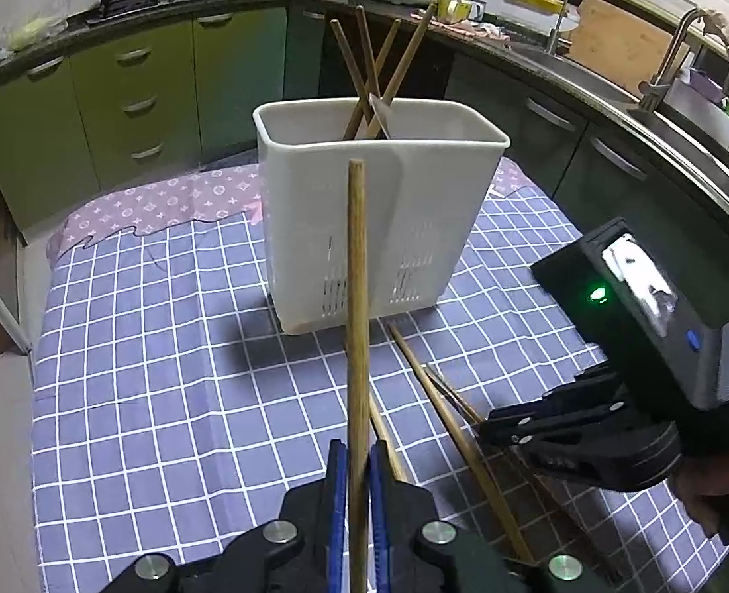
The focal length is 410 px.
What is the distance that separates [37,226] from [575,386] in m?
1.902

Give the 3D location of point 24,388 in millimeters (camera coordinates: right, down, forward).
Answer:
(-1065, 242, 921)

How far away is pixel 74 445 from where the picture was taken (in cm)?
21.8

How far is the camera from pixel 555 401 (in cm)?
22.9

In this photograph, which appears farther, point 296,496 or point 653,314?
point 653,314

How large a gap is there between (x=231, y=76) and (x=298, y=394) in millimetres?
1645

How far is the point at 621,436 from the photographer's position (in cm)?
14.2

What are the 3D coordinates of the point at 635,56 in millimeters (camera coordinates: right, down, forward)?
(852, -802, 915)

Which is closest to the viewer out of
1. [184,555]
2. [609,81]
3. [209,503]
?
[184,555]

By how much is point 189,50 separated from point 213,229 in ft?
4.512

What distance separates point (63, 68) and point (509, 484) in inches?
65.75

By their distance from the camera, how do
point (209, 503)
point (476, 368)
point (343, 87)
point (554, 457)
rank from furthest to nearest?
point (343, 87) → point (476, 368) → point (209, 503) → point (554, 457)

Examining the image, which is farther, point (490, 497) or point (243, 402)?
point (243, 402)

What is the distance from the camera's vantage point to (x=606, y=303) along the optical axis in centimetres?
13.9

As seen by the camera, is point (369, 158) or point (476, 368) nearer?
point (369, 158)

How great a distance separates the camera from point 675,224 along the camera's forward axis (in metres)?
0.644

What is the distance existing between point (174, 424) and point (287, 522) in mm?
207

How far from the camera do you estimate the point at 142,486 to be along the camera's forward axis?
0.694 feet

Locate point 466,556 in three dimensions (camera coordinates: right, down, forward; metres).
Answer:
(0.020, 0.048, 0.064)

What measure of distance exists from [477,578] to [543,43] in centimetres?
157.7

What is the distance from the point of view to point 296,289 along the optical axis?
264 millimetres

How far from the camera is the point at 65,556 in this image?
16.6 centimetres

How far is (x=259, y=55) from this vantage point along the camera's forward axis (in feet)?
4.856
